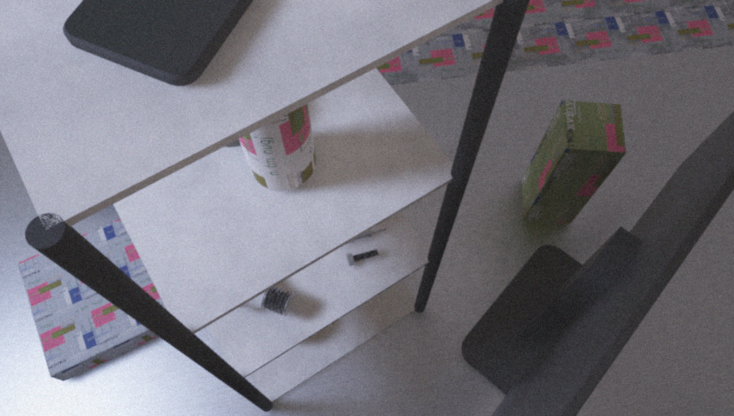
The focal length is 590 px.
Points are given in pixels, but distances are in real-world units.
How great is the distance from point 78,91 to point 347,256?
1.314 ft

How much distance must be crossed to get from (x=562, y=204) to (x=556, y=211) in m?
0.024

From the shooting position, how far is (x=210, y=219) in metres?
0.456

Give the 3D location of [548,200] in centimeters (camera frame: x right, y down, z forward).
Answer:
(25.4, -1.0, 82.7)

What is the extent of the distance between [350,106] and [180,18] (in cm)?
23.6

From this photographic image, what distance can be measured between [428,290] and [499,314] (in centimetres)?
14.5

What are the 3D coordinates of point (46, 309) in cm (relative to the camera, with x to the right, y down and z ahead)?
(-43.1, 13.7, 79.3)

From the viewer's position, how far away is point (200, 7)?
0.279 m

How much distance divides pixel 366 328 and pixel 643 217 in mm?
396

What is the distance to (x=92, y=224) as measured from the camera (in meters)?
0.888

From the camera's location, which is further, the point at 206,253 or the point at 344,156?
the point at 344,156

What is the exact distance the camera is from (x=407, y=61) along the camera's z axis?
2065 mm

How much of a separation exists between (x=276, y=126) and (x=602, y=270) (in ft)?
1.164

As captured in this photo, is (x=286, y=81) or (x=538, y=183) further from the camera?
(x=538, y=183)

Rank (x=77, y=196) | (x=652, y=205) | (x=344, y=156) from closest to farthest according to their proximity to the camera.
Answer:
1. (x=77, y=196)
2. (x=344, y=156)
3. (x=652, y=205)

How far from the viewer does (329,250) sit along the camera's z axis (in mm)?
446

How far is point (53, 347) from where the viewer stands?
0.772m

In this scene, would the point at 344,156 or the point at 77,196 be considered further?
the point at 344,156

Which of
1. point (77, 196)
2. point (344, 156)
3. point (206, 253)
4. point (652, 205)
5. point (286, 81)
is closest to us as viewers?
point (77, 196)

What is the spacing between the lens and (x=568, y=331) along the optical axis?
612mm

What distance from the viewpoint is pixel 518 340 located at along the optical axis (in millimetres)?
806

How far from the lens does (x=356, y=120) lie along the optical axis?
49.5 centimetres

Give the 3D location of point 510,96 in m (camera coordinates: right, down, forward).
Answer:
(0.240, -0.186, 0.988)
